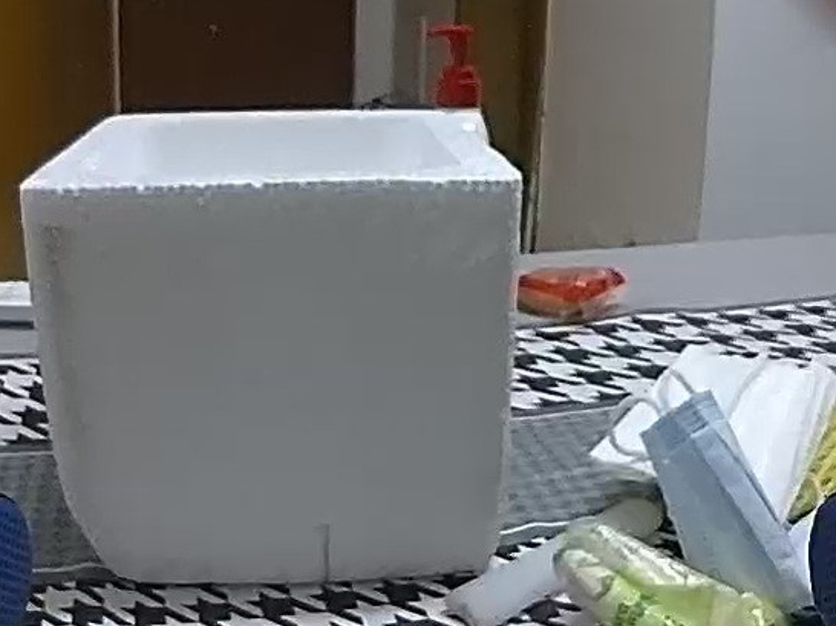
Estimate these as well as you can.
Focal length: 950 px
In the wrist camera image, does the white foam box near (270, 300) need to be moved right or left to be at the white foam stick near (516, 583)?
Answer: Right
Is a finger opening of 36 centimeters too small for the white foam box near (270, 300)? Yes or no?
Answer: No
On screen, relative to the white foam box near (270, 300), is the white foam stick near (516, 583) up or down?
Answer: Down
